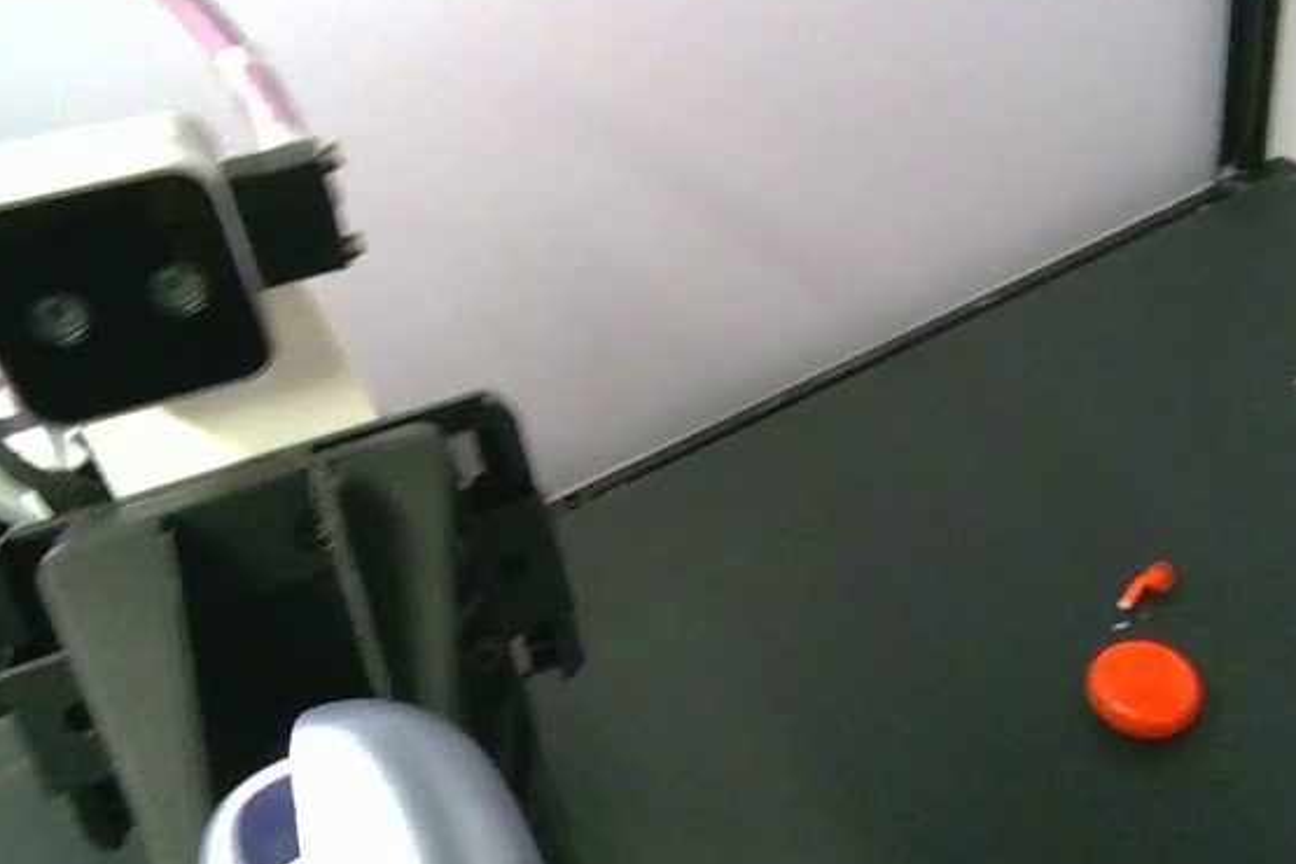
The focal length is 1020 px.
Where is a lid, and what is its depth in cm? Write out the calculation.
Pixel: (1145, 692)
Edges: (1087, 688), (1201, 688)
Span in pixels = 1201 - 1087 = 114 px
Physical span ≈ 5.1 cm
Distance from the camera = focal length × physical span / span in pixels = 1020 × 5.1 / 114 = 45.6 cm
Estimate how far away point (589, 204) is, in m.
0.699
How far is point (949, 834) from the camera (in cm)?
47.4
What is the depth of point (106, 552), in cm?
16.7
